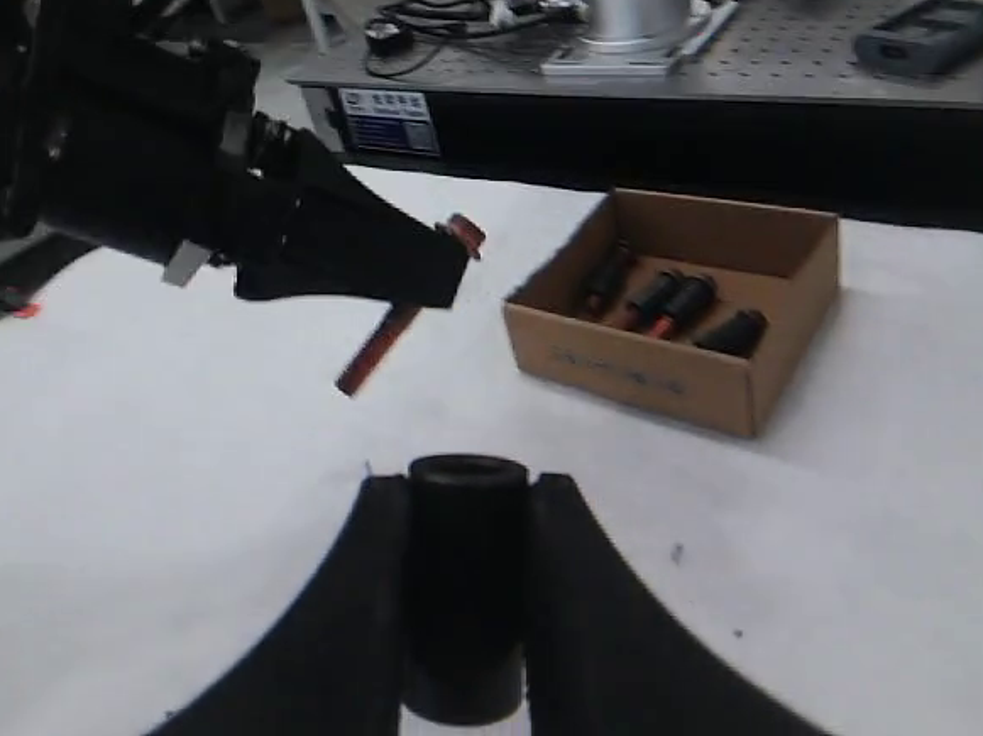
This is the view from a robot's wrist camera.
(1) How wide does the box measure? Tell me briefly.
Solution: The true width of the box is 16.3 centimetres.
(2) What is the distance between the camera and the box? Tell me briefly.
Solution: In this image, the depth of the box is roughly 44.9 centimetres.
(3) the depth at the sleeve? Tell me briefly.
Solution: The z-distance from the camera to the sleeve is 10.2 centimetres.
